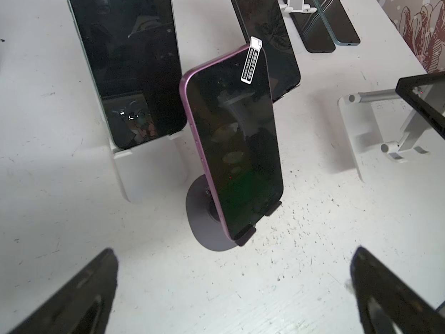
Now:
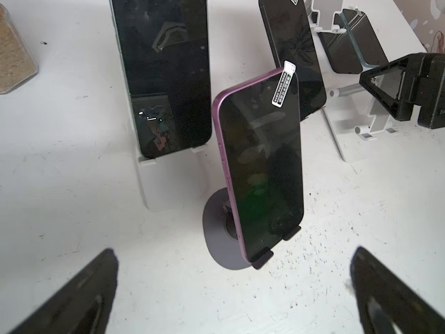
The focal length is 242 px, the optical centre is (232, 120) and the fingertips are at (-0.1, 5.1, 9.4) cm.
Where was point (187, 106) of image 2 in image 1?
[159, 92]
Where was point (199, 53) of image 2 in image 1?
[166, 36]
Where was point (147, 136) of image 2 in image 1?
[120, 127]
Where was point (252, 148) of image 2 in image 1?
[225, 125]
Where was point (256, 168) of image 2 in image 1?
[231, 146]
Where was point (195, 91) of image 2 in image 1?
[167, 77]
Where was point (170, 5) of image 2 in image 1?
out of view
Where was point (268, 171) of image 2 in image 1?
[244, 150]
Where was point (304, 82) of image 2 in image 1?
[281, 64]
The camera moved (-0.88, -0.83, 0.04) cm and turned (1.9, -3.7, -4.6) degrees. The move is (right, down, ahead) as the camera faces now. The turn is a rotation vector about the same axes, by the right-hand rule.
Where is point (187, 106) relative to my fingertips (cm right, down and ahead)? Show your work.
Match in image 1: (159, 92)
Lens distortion: small, but non-square pixels can throw off triangulation
Depth by eye ≈ 21.9 cm
Right of the camera = (x - centre x) × depth / focal length = (187 - 232) × 21.9 / 242 = -4.1 cm
Down from the camera = (y - centre y) × depth / focal length = (106 - 120) × 21.9 / 242 = -1.3 cm
Offset = (right, down, depth) - fingertips = (-4.1, -1.3, 21.9) - (-0.1, 5.1, 9.4) = (-4.0, -6.4, 12.5) cm
Would the fingertips close on that exact spot? no
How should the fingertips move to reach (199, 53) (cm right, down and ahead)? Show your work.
Match in image 1: (166, 36)
Lens distortion: small, but non-square pixels can throw off triangulation
Depth by eye ≈ 20.6 cm
Right of the camera ≈ -2.9 cm
Down from the camera ≈ -5.4 cm
Offset = (right, down, depth) - fingertips = (-2.9, -5.4, 20.6) - (-0.1, 5.1, 9.4) = (-2.8, -10.5, 11.2) cm
Would the fingertips close on that exact spot? no
